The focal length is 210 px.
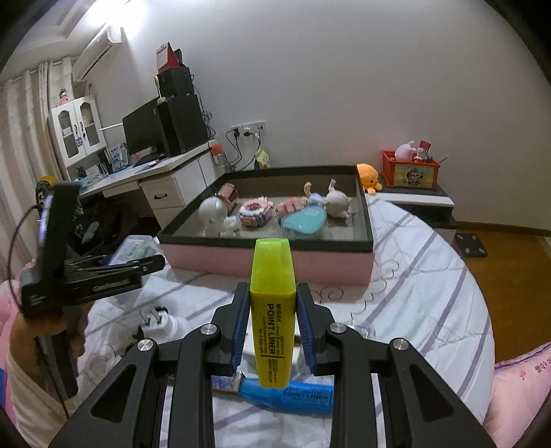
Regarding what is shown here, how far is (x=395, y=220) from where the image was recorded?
0.946ft

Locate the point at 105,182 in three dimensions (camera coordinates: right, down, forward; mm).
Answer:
(-1372, -444, 1331)

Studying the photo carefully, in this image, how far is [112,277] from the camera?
0.135 m

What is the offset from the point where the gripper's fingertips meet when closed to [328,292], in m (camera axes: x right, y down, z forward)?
(0.060, 0.023, 0.086)

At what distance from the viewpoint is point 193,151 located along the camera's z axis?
112.3 centimetres

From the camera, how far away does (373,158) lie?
1151 mm

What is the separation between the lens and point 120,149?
1.604 m

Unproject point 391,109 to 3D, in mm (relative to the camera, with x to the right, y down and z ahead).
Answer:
(705, -742, 937)

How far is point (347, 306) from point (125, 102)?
2230mm

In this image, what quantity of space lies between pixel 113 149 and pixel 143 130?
780 millimetres

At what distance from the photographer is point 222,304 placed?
22.7 cm

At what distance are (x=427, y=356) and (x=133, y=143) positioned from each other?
1.960 metres

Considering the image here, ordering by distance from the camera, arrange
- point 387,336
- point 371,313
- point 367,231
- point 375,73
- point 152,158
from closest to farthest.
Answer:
1. point 387,336
2. point 371,313
3. point 367,231
4. point 375,73
5. point 152,158

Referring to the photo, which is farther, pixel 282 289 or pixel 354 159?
pixel 354 159

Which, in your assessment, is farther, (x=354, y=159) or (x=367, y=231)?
(x=354, y=159)

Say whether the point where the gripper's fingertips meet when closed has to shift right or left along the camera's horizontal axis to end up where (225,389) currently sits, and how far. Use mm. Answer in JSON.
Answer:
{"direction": "left", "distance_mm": 38}

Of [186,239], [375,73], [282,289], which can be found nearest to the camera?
[282,289]

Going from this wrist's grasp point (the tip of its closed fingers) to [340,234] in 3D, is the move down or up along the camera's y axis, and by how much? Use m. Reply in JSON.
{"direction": "up", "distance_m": 0.039}

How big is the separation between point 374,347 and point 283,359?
6.4 centimetres

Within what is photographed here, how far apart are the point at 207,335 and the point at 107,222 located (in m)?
1.942

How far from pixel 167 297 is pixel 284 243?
203 mm

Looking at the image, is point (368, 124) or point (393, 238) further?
point (368, 124)

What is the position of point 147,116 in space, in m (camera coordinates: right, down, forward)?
(-0.916, -0.883, 1.194)

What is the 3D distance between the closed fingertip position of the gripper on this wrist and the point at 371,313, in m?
0.116

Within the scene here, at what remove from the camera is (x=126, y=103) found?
132.7cm

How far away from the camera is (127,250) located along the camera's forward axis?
20.3 cm

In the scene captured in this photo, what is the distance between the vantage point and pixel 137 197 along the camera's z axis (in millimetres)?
2000
